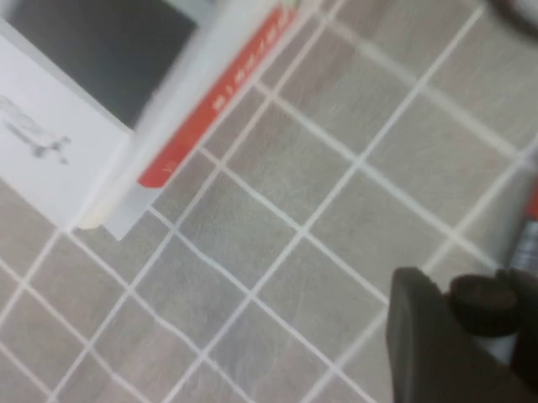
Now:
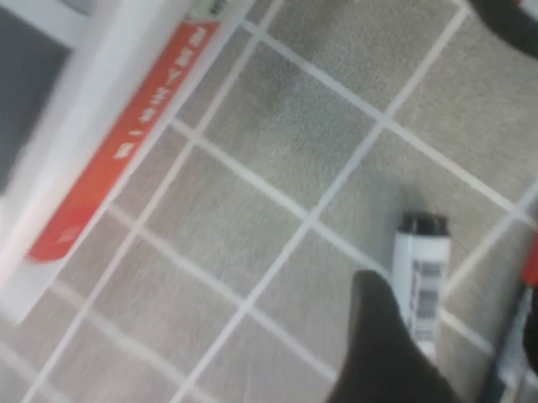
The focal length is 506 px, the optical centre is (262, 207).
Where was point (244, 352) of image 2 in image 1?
[298, 268]
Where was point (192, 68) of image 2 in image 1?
[275, 44]
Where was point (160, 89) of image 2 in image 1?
[252, 56]
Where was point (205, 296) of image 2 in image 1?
[270, 222]
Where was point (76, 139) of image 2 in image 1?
[190, 86]
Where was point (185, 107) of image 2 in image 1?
[265, 72]
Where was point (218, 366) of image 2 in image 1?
[277, 279]
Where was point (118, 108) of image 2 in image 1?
[221, 65]
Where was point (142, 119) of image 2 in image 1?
[236, 79]
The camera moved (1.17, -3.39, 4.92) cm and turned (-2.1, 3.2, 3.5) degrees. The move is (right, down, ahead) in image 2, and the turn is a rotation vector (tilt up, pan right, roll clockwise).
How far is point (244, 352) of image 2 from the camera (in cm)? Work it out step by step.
Match in image 1: (298, 268)
Lens distortion: small
Corrected for the turn = (298, 268) rotated by (2.1, -3.2, -3.5) degrees = (273, 248)
Disparity in y = 248 - 352 = -104 px
Pixels from centre = 248 - 207 = 41 px
Depth = (focal length * move down - pixels from centre * move ahead) / disparity = (506 * (-3.39) - 41 * 4.92) / (-104) = (-1715.34 - 201.72) / (-104) = -1917.06 / (-104) = 18.4 cm
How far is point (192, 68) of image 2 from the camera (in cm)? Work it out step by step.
Match in image 1: (275, 44)
Lens distortion: small
Corrected for the turn = (275, 44) rotated by (2.1, -3.2, -3.5) degrees = (236, 24)
Disparity in x = 236 - 192 = 44 px
Pixels from centre = 236 - 262 = -26 px
Depth = (focal length * move right - pixels from centre * move ahead) / disparity = (506 * 1.17 - (-26) * 4.92) / 44 = (592.02 - (-127.92)) / 44 = 719.94 / 44 = 16.4 cm
